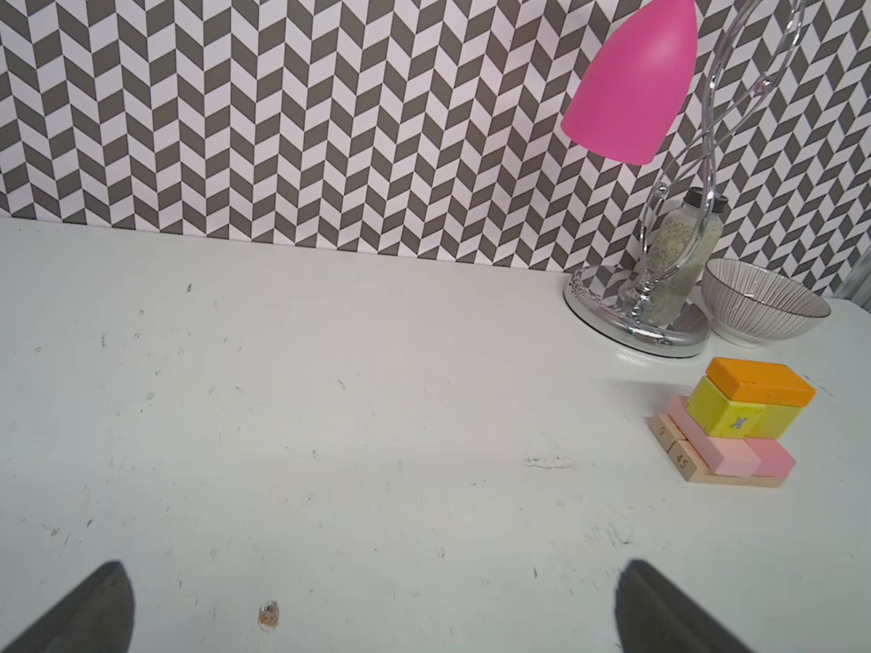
Compared with the jaws, the small tan wood block @ (695,471) is further to the right in the image.
In the camera's frame, moving the block tower @ (719,428) to where the small tan wood block @ (695,471) is takes 1 centimetre left, 3 centimetres down and 0 centimetres forward.
